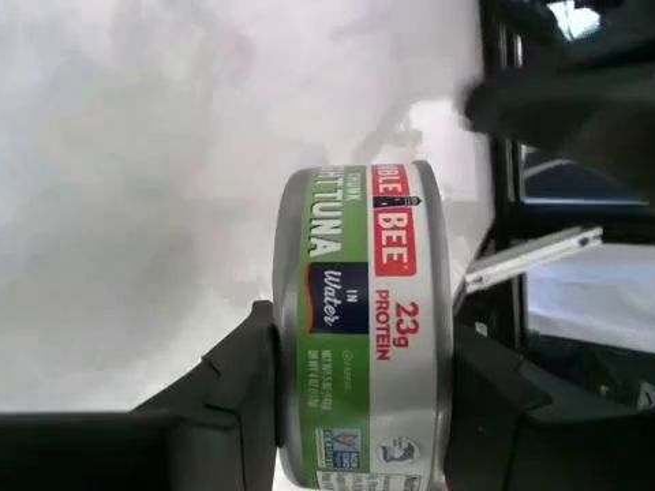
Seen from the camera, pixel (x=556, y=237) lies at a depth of 476 millimeters.
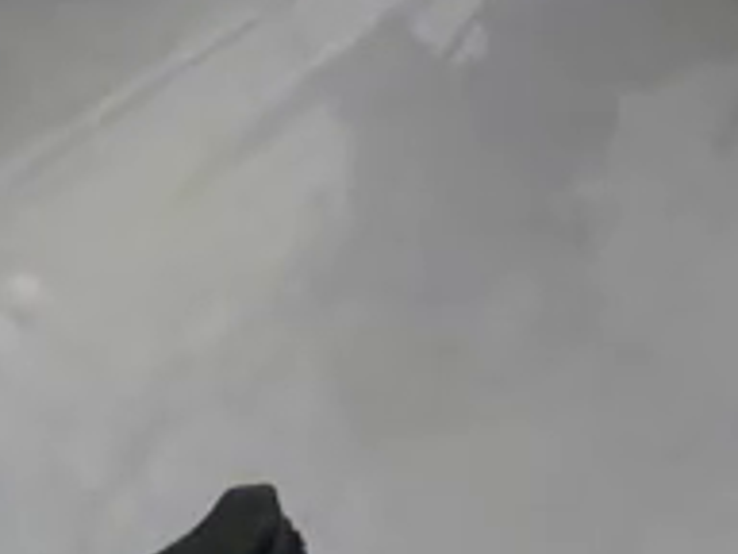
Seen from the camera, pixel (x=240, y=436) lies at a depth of 257 millimeters.
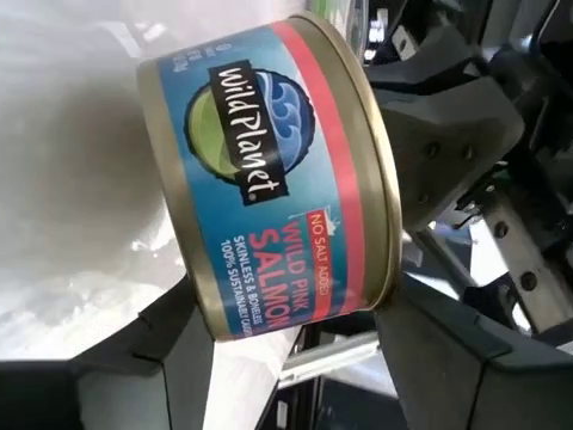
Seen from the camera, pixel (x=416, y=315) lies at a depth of 79 millimeters.
